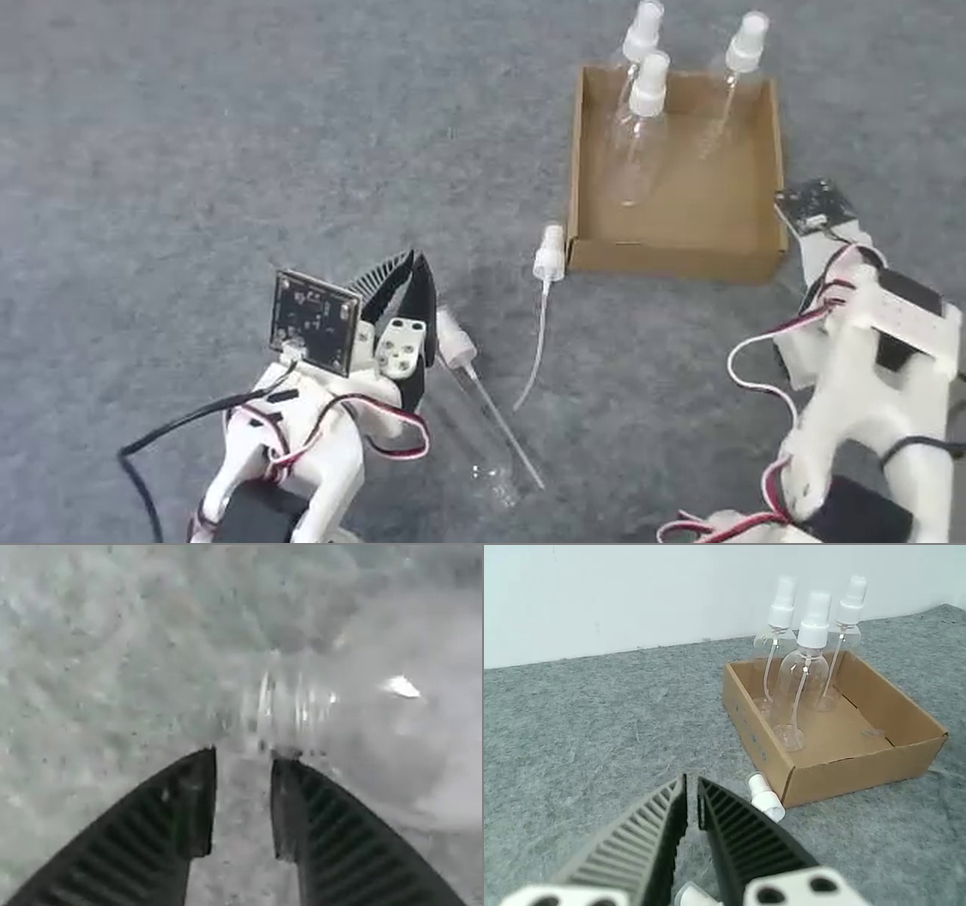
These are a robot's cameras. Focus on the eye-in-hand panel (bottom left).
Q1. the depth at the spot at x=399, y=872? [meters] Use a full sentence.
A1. From the lens, the spot at x=399, y=872 is about 0.099 m away.

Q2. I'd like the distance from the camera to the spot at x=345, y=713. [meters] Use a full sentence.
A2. In this image, the depth of the spot at x=345, y=713 is roughly 0.133 m.

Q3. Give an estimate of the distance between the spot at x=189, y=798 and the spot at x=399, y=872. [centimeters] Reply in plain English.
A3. Straight-line distance, the spot at x=189, y=798 to the spot at x=399, y=872: 3.8 cm.

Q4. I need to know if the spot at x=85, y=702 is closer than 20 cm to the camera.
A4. yes

